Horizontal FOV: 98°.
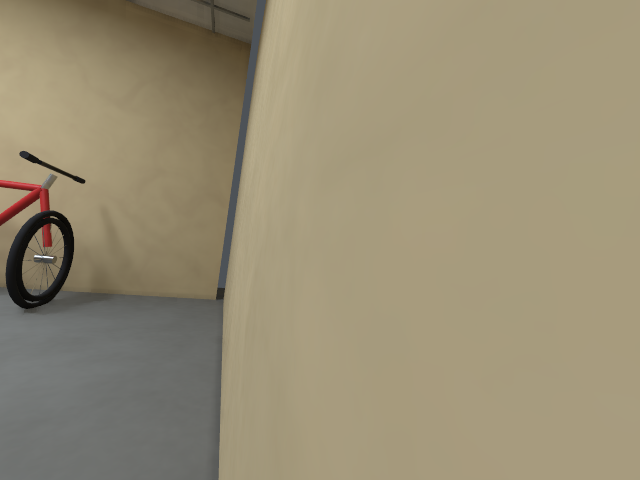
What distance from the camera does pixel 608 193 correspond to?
0.180ft

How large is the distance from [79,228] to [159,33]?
237.4 cm

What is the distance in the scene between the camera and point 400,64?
0.451ft

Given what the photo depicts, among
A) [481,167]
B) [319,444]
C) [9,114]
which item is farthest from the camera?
[9,114]

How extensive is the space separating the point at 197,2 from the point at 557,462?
162.88 inches

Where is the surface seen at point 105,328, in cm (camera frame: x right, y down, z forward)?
(-147.9, 61.0, 190.9)

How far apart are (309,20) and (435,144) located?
1.303 ft

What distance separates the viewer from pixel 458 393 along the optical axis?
0.081m

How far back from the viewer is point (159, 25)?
319.0 cm

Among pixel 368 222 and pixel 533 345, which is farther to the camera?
pixel 368 222

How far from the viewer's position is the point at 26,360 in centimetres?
134.2

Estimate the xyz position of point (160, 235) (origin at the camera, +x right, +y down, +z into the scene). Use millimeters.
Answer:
(-1819, -51, 3158)

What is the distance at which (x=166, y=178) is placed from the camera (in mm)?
3187

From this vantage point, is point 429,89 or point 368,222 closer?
point 429,89

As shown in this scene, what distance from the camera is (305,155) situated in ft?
0.998

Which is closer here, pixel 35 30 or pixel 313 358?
pixel 313 358

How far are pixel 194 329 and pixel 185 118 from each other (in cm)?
248.6

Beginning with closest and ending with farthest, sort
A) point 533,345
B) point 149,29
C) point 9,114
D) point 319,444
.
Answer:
point 533,345, point 319,444, point 9,114, point 149,29

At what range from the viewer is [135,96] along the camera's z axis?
310.1 cm

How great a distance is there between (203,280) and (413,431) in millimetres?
3525

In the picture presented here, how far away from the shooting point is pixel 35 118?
9.226 feet

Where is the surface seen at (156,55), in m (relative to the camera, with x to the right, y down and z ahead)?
(-1.875, -2.116, 3.175)

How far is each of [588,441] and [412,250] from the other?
6.8 centimetres
